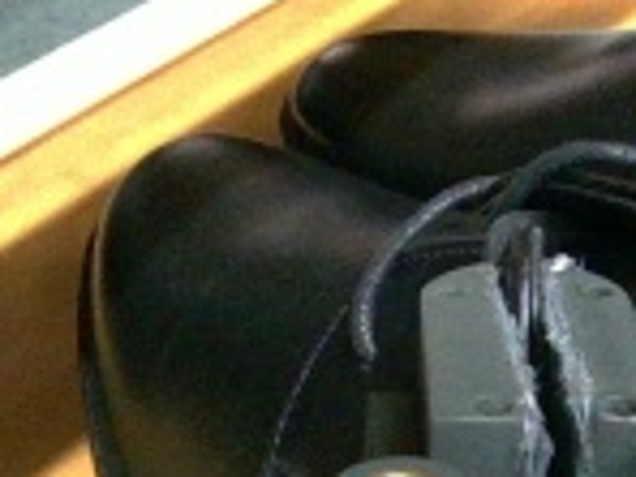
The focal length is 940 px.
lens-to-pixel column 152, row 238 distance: 22.1 cm.
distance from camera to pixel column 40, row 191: 35.9 cm.
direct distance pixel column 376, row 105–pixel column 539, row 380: 18.5 cm.
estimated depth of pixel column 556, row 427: 8.2 cm.
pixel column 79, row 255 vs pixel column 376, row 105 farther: Pixel column 79, row 255.
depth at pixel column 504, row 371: 8.4 cm.
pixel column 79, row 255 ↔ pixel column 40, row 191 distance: 4.3 cm.
